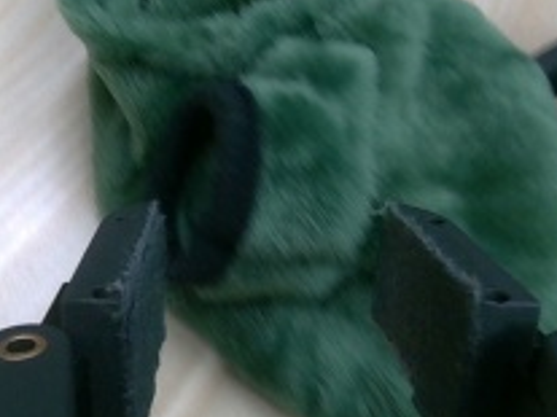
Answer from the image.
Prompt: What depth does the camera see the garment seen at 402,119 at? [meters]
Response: 0.165

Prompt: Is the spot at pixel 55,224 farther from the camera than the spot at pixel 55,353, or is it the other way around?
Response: spot at pixel 55,224

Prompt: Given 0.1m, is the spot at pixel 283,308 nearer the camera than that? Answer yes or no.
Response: no

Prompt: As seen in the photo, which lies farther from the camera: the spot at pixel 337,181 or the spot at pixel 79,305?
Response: spot at pixel 337,181

